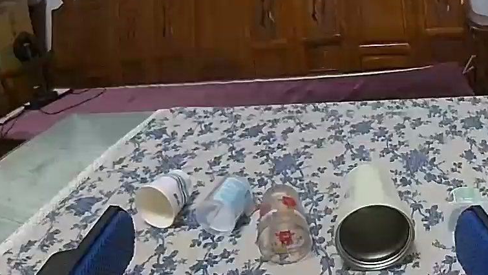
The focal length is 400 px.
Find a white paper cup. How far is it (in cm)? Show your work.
Pixel: (163, 198)
Opposite edges: (154, 180), (177, 221)
Size in the image = √((177 - 154)² + (221 - 180)²) = 47 px
Real size ≈ 6.8 cm
Depth = focal length · real size / size in the image = 400 · 6.8 / 47 = 57.9 cm
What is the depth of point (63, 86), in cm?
198.4
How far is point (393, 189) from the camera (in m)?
0.469
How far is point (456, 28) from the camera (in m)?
1.443
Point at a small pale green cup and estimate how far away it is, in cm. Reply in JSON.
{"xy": [465, 197], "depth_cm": 45.6}
